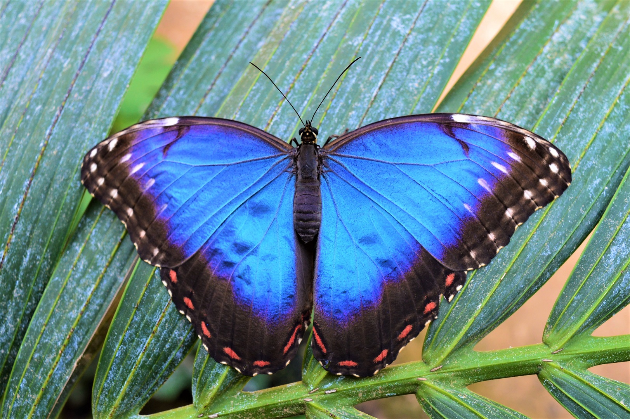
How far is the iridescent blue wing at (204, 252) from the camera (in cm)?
23.7
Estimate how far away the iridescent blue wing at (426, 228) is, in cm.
22.2
